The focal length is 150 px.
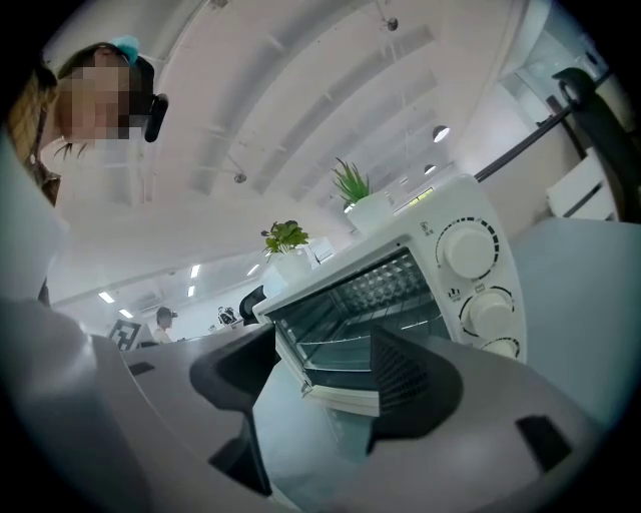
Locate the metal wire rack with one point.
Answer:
[386, 292]

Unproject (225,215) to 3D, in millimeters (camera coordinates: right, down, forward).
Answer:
(-2068, -820, 2912)

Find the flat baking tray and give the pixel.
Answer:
(351, 349)

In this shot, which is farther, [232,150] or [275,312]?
[232,150]

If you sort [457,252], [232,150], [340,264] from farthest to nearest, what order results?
[232,150] → [340,264] → [457,252]

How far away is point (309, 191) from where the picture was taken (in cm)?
448.6

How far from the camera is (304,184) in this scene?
13.454 ft

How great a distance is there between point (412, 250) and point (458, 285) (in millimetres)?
51

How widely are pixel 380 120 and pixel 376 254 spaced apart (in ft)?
14.303

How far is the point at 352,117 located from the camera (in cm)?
260.3

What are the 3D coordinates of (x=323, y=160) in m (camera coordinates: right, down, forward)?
(0.040, -2.398, 3.547)

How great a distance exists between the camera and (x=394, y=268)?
36.7 cm

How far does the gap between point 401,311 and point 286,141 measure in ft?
11.597

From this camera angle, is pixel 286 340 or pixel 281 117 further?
pixel 281 117

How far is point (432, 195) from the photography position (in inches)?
4.02

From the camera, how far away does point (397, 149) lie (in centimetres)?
365.3

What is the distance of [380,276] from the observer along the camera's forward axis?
0.394m

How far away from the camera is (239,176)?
2.033m

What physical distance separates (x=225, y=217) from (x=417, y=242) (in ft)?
11.797
